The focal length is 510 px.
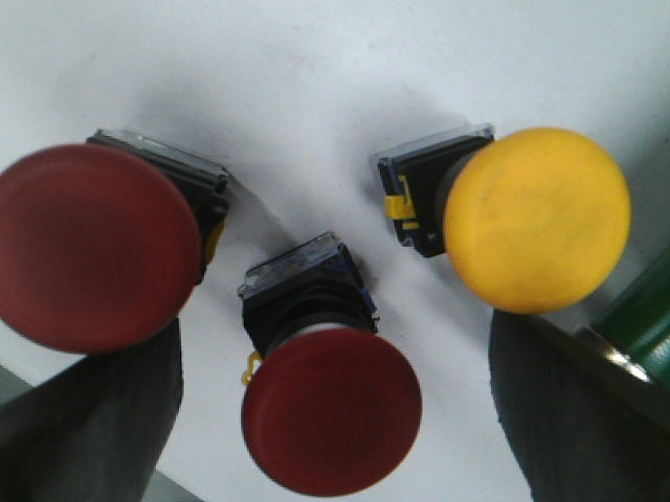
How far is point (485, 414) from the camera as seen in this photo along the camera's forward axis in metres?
0.20

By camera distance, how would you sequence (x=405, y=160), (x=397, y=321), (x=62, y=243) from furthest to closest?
1. (x=397, y=321)
2. (x=405, y=160)
3. (x=62, y=243)

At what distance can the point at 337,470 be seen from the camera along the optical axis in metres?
0.11

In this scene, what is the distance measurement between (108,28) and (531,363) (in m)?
0.14

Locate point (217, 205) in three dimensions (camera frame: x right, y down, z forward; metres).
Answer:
(-0.030, -0.006, 0.129)

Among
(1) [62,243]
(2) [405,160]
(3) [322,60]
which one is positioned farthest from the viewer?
(3) [322,60]

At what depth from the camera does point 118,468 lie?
0.08 metres

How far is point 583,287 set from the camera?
0.11m

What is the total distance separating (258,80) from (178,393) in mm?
96

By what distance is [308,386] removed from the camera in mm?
103

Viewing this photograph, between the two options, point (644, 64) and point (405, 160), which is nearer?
point (405, 160)

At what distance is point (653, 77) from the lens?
17.8 cm

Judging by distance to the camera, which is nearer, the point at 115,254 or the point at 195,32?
the point at 115,254

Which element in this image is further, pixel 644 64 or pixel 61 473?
pixel 644 64

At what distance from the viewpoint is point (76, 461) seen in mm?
69

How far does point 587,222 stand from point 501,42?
8.8 cm

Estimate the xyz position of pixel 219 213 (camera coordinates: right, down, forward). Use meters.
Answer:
(-0.029, -0.003, 0.129)

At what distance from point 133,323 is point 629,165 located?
173 mm

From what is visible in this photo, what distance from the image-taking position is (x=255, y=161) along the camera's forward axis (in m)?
0.17

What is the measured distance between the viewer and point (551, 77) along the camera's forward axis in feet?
0.57

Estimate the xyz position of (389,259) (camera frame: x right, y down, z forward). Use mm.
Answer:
(19, 11, 181)

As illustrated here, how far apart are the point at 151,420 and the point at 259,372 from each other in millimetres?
22

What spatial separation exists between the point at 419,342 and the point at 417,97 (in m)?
0.09
